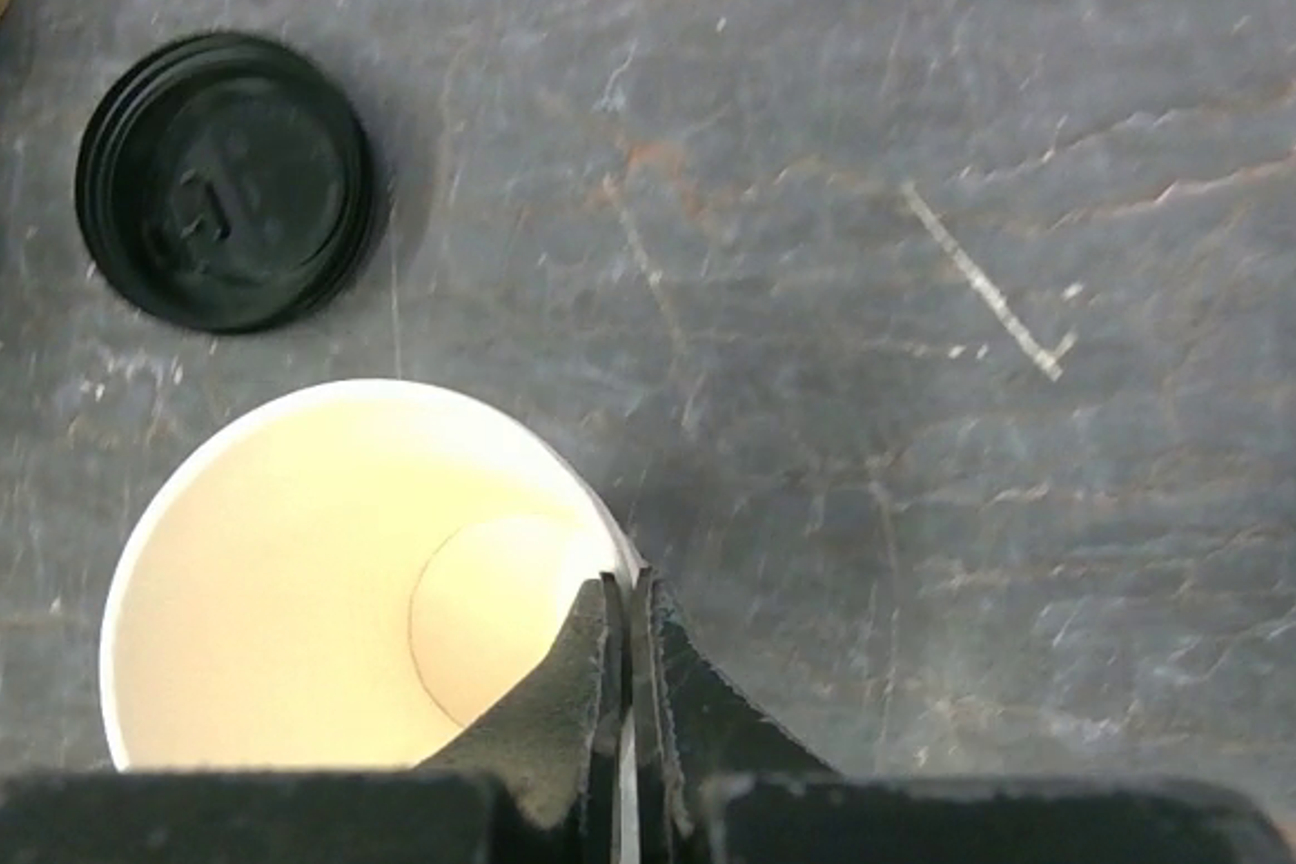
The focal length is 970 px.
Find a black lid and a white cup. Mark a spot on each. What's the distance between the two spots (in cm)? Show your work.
Black lid: pixel (230, 197), depth ≈ 30.3 cm
White cup: pixel (372, 537), depth ≈ 19.2 cm
Gap in the image plane ≈ 12.8 cm
Depth gap = 30.3 - 19.2 = 11.1 cm
Total distance = √(gap in the image plane² + depth gap²) = √(12.8² + 11.1²) = 16.9 cm
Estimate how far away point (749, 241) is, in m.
0.285
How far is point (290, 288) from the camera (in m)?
0.299
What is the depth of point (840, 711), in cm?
27.0
